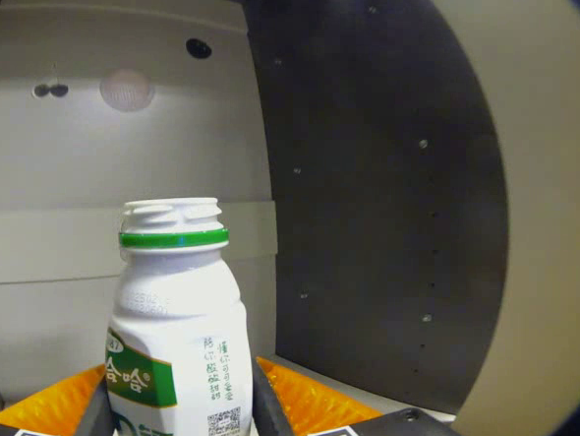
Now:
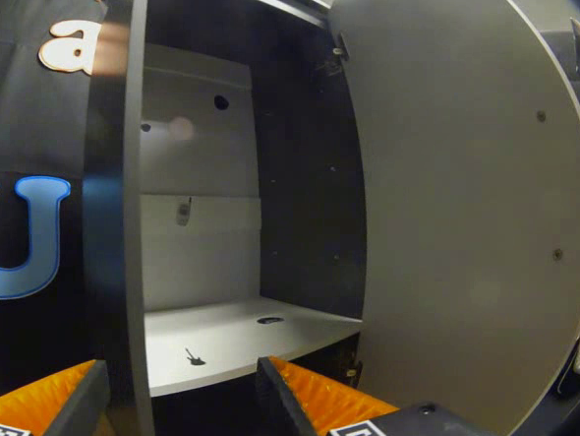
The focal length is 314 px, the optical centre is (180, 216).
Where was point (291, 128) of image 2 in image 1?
[317, 79]
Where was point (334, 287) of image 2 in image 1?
[400, 355]
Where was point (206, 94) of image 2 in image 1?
[174, 38]
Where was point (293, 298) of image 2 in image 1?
[329, 360]
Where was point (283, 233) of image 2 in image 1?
[315, 257]
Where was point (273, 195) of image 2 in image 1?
[295, 192]
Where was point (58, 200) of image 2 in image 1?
out of view
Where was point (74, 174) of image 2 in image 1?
out of view
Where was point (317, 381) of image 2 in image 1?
on the gripper
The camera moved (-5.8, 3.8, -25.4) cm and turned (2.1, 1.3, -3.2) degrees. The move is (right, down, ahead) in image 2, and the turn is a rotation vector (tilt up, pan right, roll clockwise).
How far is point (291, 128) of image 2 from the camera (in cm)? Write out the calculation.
In image 1: (317, 79)
Lens distortion: too large to triangulate
Depth by eye ~ 57.5 cm
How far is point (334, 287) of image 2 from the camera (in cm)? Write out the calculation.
In image 1: (400, 355)
Lens distortion: too large to triangulate
Depth by eye ~ 47.2 cm
